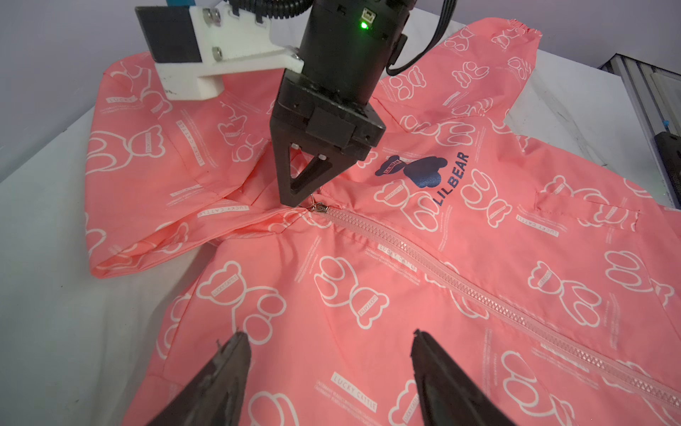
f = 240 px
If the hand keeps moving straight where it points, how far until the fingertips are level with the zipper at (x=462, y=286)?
106 millimeters
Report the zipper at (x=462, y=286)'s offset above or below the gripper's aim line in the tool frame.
down by 72 millimeters
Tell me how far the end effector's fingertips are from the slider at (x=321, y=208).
141 millimeters
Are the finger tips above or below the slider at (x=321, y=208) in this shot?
below
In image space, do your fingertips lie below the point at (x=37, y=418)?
no
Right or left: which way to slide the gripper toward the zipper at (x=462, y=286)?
right
